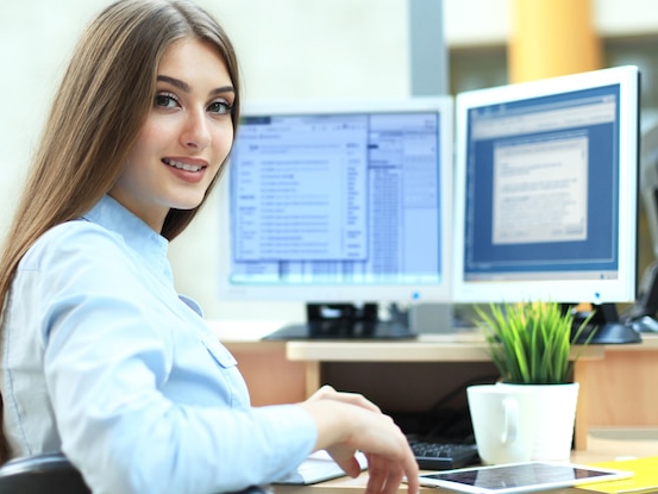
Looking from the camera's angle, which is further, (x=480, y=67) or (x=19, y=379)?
(x=480, y=67)

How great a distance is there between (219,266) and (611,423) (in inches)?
29.8

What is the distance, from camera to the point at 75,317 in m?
0.80

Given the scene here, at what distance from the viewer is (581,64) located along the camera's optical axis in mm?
5212

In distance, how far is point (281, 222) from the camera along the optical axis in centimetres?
176

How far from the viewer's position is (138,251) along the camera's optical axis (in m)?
1.09

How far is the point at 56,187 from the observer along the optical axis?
3.29 feet

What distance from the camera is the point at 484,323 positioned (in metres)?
1.46

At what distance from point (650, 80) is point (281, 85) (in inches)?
88.0

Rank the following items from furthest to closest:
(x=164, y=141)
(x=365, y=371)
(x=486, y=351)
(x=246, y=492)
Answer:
(x=365, y=371)
(x=486, y=351)
(x=164, y=141)
(x=246, y=492)

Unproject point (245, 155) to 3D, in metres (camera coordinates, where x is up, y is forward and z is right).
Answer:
(0.17, 1.77, -0.16)

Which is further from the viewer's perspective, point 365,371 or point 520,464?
point 365,371

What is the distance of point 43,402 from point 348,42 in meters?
5.17

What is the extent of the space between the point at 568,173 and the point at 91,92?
0.85 metres

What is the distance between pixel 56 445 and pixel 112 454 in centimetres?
19

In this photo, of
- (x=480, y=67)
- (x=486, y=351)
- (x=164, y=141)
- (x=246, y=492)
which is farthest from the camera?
(x=480, y=67)

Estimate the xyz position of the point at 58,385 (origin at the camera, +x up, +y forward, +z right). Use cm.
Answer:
(-11, 78, -22)

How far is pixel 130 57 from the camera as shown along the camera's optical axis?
102 cm

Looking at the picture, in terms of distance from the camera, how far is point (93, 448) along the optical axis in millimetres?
746

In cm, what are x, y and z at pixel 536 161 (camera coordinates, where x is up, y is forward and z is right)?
(15, 159, 35)

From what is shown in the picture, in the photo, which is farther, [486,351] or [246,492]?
[486,351]

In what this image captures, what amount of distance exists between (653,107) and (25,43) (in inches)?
156

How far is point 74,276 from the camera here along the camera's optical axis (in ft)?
2.74
